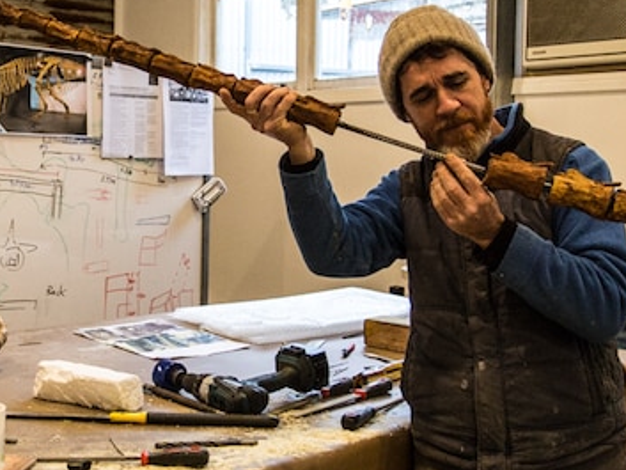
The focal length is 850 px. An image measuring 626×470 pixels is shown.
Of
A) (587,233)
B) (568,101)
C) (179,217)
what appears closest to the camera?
(587,233)

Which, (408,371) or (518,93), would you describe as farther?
(518,93)

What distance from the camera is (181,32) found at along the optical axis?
5.23 metres

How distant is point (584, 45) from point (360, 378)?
2.17 meters

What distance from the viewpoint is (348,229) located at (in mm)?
1690

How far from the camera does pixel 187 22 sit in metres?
5.19

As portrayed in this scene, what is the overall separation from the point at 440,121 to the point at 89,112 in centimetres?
255

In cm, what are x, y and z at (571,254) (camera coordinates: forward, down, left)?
(151, 3, -42)

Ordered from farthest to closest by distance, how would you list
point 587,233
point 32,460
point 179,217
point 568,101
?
point 179,217 > point 568,101 > point 587,233 > point 32,460

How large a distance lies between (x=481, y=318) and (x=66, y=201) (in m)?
2.65

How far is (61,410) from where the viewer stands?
1.58 meters

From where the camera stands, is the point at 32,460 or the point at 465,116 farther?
the point at 465,116

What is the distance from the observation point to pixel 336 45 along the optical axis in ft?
15.0

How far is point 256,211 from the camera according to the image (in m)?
4.98

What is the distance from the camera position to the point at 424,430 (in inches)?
64.2

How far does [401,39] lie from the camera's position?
5.39 ft

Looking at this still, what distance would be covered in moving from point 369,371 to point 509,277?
0.62 meters

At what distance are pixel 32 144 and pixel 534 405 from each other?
8.86ft

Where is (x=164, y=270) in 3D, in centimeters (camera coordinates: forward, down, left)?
(426, 18, 75)

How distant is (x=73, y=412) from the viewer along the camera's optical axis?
5.16 ft

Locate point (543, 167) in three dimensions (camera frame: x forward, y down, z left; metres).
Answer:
(1.40, -0.11, -0.35)

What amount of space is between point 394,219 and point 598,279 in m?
0.43

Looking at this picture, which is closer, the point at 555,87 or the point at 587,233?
the point at 587,233
